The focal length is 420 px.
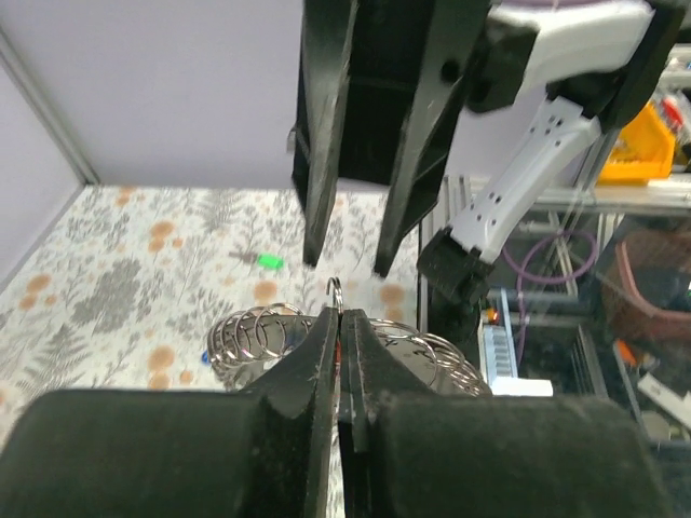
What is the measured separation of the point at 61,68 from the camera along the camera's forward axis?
0.745 meters

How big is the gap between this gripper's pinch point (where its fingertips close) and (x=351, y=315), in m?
0.018

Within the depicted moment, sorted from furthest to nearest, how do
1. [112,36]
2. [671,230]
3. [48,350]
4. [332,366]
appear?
[671,230]
[112,36]
[48,350]
[332,366]

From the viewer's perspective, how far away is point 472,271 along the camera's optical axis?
50.4 cm

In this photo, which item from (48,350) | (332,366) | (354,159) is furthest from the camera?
(48,350)

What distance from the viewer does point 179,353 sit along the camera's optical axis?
61.2cm

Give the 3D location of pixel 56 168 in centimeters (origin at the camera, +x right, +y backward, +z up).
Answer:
(-59.9, -85.3, 19.7)

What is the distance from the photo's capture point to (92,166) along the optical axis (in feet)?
2.989

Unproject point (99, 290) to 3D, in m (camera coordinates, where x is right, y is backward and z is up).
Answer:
(-0.418, -0.701, -0.044)

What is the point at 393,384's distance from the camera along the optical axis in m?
0.080

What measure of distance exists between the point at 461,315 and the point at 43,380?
60.4cm

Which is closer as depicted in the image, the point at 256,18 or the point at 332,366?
the point at 332,366

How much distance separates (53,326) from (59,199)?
0.338m

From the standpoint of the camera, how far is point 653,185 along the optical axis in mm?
785

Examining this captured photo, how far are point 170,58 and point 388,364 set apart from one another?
30.99 inches

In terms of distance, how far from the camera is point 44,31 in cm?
69.8

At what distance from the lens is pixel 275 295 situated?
0.669 metres

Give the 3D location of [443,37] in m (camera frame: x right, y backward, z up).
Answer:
(0.035, -0.154, 0.084)

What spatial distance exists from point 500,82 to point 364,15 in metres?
0.143

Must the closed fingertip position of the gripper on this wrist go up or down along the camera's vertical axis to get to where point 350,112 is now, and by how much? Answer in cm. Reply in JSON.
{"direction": "up", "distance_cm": 8.9}

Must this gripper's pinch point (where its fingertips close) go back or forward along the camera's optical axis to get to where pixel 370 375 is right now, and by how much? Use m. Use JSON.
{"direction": "back", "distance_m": 0.064}

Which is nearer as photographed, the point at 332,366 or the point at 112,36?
the point at 332,366

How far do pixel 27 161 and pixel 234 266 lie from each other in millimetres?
468

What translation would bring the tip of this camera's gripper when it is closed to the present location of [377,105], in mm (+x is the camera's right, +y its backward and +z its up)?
(17, -41, 91)

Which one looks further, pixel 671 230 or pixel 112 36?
pixel 671 230

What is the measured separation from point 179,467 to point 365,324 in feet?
0.311

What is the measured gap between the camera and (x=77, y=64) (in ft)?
2.415
